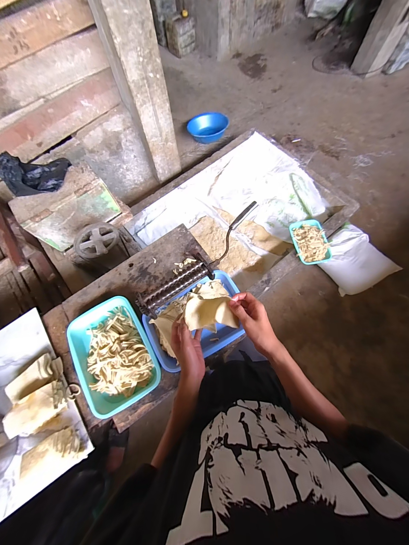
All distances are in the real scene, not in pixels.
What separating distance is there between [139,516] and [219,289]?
51.7cm

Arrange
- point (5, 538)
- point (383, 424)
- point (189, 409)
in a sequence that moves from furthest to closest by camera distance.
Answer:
point (383, 424) → point (5, 538) → point (189, 409)

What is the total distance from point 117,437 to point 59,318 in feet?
3.268

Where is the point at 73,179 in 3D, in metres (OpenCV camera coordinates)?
(-0.523, -0.373, 0.822)

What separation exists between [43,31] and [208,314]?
5.209 feet

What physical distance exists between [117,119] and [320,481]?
1.928 metres

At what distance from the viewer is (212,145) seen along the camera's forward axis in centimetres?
204.0

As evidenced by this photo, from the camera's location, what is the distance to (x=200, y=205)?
5.845 feet

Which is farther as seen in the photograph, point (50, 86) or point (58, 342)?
point (50, 86)

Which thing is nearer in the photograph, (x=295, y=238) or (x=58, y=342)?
(x=58, y=342)

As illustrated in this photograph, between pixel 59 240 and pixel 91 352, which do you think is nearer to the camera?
pixel 91 352

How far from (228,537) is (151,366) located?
1.563 feet

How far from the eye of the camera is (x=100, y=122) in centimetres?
140.8

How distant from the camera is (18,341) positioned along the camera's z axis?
0.677 meters

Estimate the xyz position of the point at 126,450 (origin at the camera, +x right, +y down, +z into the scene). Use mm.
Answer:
(-468, 1069, 1236)

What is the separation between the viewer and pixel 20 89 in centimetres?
108.4

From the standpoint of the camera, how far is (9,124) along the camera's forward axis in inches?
45.02

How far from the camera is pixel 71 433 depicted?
1.827ft

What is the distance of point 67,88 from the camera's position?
1.196 metres

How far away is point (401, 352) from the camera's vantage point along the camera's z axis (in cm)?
142.5

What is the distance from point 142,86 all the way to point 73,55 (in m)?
0.372

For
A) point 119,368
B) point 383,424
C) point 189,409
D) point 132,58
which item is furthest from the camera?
point 383,424

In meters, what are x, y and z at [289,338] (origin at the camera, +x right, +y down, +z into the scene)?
(0.636, 0.491, 1.530)
